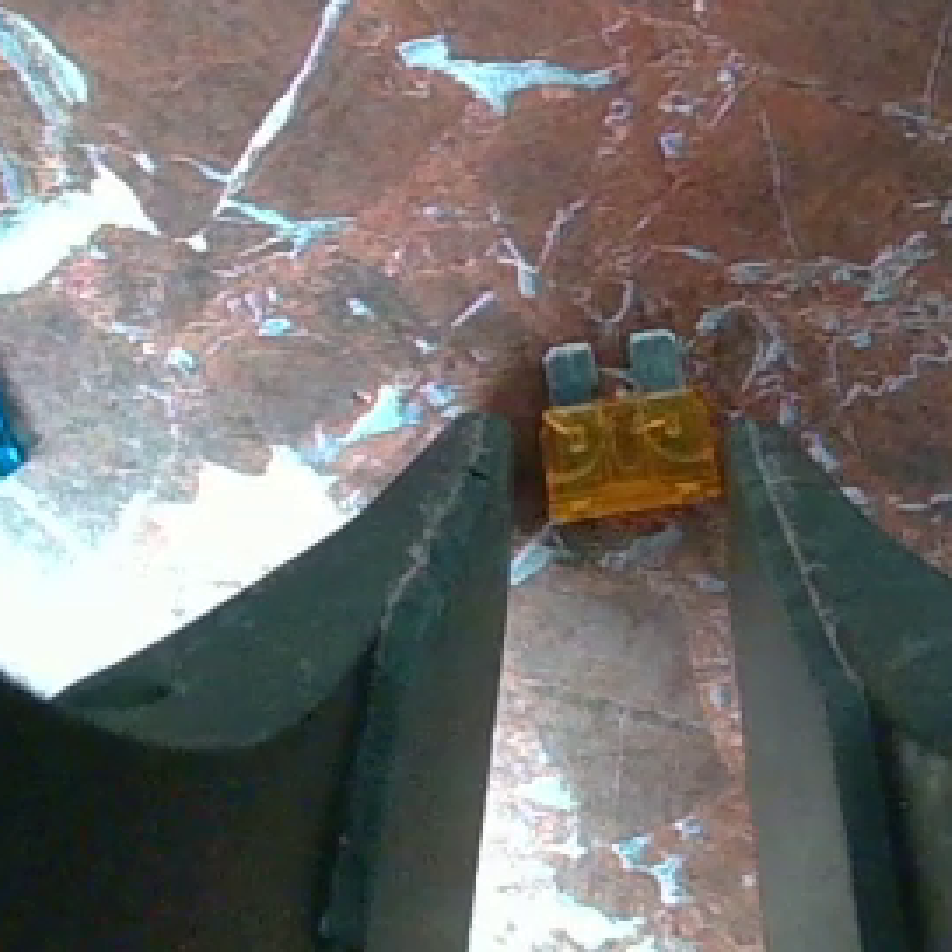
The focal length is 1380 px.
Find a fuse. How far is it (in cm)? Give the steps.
Pixel: (624, 456)
Edge pixels: (542, 436), (709, 412)
Size in the image = sqrt((709 - 542)^2 + (436 - 412)^2) = 169 px
True size ≈ 1.8 cm
Distance = focal length * true size / size in the image = 1380 * 1.8 / 169 = 14.7 cm
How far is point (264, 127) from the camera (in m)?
0.146
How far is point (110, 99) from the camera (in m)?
0.145
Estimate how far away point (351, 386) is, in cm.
15.1
